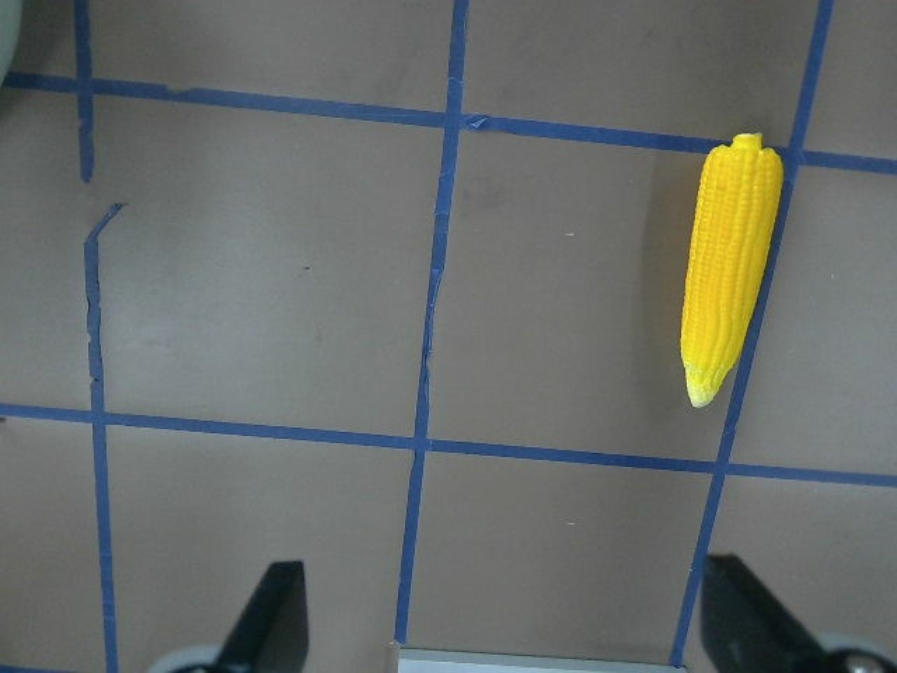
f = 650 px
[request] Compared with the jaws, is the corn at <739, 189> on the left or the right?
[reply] Right for the corn at <739, 189>.
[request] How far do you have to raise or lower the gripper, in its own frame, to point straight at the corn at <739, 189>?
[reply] It's 124 millimetres up in the gripper's frame.
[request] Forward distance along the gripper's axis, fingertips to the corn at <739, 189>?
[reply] The corn at <739, 189>: 261 millimetres.
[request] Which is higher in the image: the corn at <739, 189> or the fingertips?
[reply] The corn at <739, 189> is higher in the image.
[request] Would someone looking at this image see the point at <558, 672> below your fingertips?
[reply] Yes.
